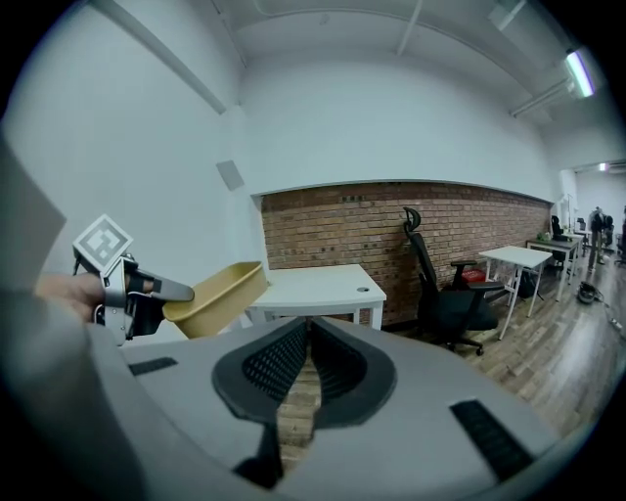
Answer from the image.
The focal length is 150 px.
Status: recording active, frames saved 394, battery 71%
What's the z-distance of the spot at [417, 335] from the camera (metres)? Answer in JSON. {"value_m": 1.181}
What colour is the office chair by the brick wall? The office chair is black.
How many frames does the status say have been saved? The status says 394 frames have been saved.
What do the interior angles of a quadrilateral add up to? 360 degrees
How far from the camera would you say the table at [318, 287] is (metres)? Answer in JSON. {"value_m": 0.850}
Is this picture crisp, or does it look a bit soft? A bit soft, with fisheye distortion
What distance separates the spot at [301, 164] from the camera (metres)? Answer in JSON. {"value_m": 1.035}
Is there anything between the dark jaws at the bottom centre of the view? No, the jaws at the bottom centre aren't holding anything.
What's the distance to the spot at [345, 220] from the camera position (metres)? Answer in JSON. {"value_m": 1.213}
